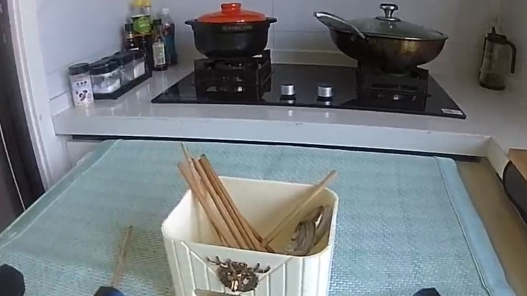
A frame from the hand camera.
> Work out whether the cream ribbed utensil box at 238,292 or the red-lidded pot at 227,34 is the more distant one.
Looks like the red-lidded pot.
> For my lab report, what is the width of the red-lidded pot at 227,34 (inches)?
Maybe 7.9 in.
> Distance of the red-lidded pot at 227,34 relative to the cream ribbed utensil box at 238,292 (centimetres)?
It's about 76.8 cm.
